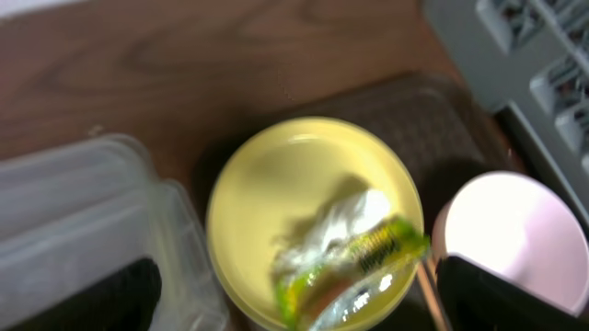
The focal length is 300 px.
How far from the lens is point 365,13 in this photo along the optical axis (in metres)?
0.359

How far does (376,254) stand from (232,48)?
0.260 metres

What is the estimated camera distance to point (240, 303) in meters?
0.235

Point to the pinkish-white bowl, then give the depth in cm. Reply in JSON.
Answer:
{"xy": [506, 229], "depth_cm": 27.4}

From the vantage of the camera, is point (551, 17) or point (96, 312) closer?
point (96, 312)

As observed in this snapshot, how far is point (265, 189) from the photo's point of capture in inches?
11.00

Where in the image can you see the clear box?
(83, 211)

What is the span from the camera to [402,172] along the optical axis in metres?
0.271

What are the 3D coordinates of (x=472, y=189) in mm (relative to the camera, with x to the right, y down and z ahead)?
(148, 20, 251)

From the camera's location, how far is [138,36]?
32.5cm

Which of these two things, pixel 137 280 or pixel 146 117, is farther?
pixel 146 117

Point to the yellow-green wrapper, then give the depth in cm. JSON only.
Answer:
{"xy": [369, 262], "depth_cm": 24.6}

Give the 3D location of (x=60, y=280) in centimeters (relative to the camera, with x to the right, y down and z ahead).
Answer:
(-19.2, 9.3, 23.9)

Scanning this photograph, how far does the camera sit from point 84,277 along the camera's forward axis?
9.54 inches

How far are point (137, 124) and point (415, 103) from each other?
28.9 cm

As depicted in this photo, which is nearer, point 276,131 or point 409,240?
point 409,240

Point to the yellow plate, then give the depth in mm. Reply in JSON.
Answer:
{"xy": [275, 192], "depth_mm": 280}

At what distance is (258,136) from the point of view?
0.272 m

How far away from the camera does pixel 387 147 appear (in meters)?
0.305

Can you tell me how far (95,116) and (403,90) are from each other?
0.320m
